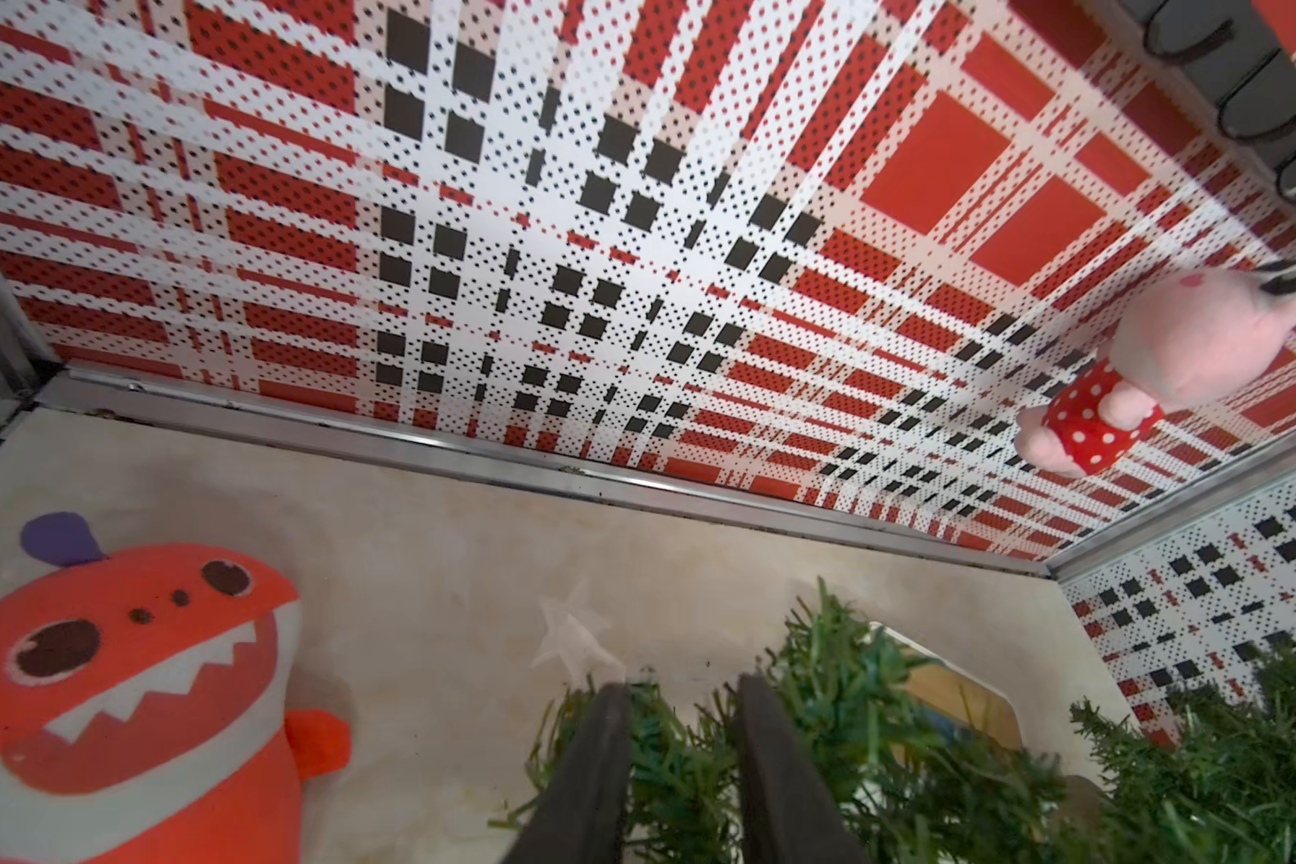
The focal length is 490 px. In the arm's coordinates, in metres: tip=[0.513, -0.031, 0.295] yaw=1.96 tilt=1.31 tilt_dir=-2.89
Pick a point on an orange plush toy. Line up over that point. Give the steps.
Orange plush toy: pixel (145, 760)
Spot straight below the gripper: below the image
Offset right in the image ≈ -0.137 m
Offset up in the image ≈ 0.019 m
Image right, in the arm's axes = (cos(yaw), sin(yaw)) = (cos(1.96), sin(1.96)) = (-0.379, 0.925)
Image up, in the arm's axes = (-sin(yaw), cos(yaw)) = (-0.925, -0.379)
Move = offset right × image right + offset up × image up = -0.137 × (-0.379, 0.925) + 0.019 × (-0.925, -0.379) = (0.034, -0.134) m
New position = tip + move = (0.513, -0.031) + (0.034, -0.134) = (0.547, -0.165) m
Distance to move = √(0.034² + (-0.134)²) = 0.138 m
Lined up already (within 0.02 m)? 0.138 ≥ 0.02, so no
